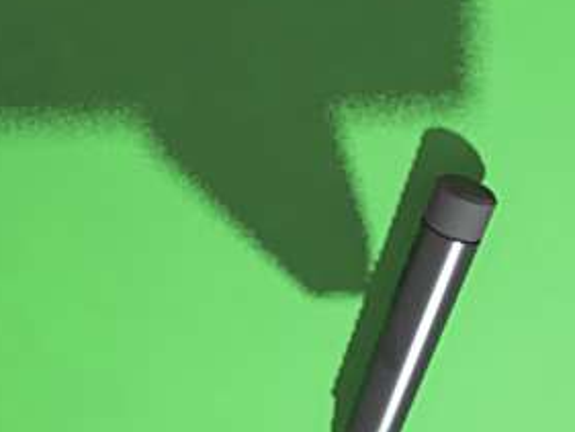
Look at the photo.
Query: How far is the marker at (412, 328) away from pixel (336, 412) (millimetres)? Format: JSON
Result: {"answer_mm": 40}
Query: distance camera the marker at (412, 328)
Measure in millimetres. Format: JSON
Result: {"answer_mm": 140}
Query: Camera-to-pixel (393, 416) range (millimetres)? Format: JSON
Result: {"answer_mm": 149}
